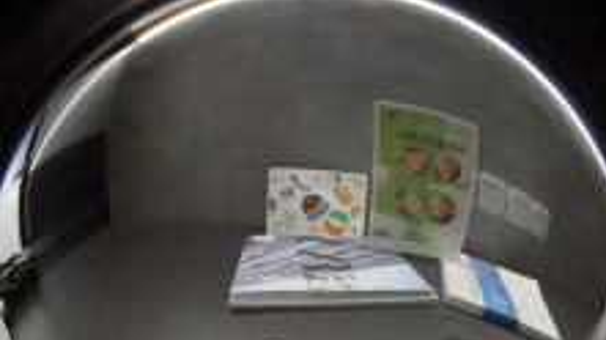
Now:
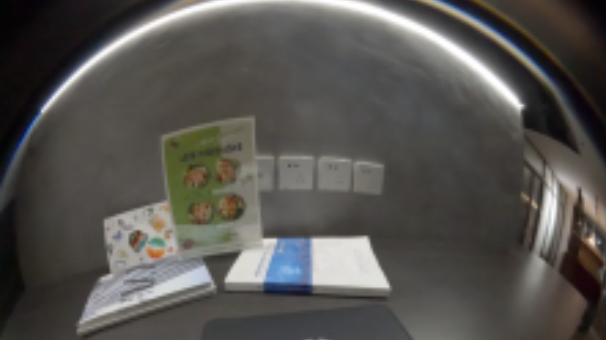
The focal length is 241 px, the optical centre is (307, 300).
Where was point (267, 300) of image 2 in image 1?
[484, 326]
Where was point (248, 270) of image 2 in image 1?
[464, 286]
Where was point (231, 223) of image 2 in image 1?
[437, 226]
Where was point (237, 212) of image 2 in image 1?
[446, 217]
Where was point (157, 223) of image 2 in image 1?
[344, 195]
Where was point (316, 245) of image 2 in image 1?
[503, 276]
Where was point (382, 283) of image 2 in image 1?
[555, 334]
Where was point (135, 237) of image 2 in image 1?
[312, 202]
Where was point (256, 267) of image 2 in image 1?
[470, 285]
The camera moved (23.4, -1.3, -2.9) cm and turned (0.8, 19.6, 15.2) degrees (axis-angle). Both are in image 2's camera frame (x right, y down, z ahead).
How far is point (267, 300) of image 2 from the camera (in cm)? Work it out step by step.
Match in image 1: (484, 326)
Lens distortion: too large to triangulate
Depth ≈ 40.7 cm
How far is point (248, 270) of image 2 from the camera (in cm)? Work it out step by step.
Match in image 1: (464, 286)
Lens distortion: too large to triangulate
Depth ≈ 44.3 cm
